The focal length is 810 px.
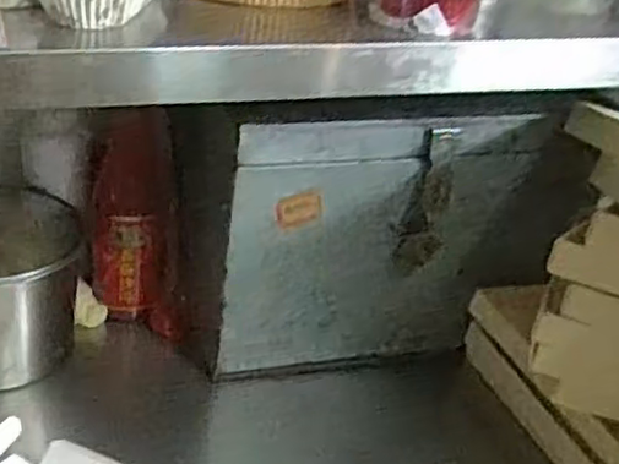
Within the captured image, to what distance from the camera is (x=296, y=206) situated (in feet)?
2.31

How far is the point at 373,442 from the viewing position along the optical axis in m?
0.80

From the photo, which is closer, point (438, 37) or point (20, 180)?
point (438, 37)

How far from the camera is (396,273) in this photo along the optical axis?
0.77 m

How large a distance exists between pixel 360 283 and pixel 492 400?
16.9 centimetres

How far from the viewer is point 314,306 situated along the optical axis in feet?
2.50

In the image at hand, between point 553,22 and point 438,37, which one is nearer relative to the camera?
point 438,37

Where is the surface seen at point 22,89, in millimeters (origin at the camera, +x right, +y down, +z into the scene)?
(-273, -137, 768)

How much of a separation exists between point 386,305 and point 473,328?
0.09 m

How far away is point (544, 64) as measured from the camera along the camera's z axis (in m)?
0.84

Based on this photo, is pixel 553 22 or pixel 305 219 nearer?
pixel 305 219

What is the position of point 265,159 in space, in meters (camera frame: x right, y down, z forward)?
(-0.037, -0.056, 0.673)

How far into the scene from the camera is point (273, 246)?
71.1 centimetres

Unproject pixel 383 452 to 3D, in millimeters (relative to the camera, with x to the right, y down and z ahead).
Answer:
(71, 214, 798)

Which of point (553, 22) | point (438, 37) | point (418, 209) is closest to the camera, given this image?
point (438, 37)

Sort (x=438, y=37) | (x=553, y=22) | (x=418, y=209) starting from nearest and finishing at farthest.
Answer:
(x=438, y=37) < (x=418, y=209) < (x=553, y=22)

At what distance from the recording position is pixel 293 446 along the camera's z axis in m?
0.79

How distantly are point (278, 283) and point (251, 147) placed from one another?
0.437 ft

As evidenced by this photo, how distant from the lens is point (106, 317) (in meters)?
0.81

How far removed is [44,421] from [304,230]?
0.32 m

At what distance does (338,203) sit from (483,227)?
14.9 cm

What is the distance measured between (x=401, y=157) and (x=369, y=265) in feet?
0.34

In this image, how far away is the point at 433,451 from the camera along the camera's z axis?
0.79m
